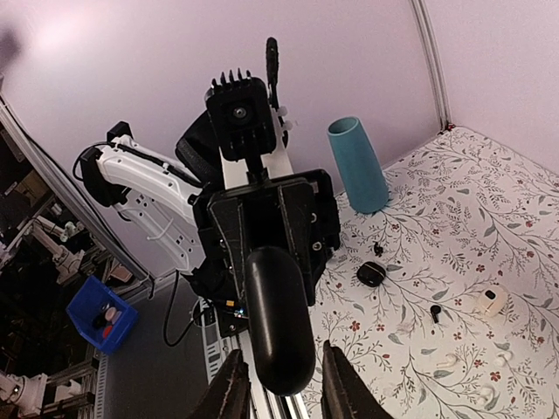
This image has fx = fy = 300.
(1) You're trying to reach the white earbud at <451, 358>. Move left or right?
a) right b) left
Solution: a)
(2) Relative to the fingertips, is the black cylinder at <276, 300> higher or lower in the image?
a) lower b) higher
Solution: b)
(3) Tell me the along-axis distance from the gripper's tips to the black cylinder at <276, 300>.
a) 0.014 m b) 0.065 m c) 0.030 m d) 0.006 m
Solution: c)
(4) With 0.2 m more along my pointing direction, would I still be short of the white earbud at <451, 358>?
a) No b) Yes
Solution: a)
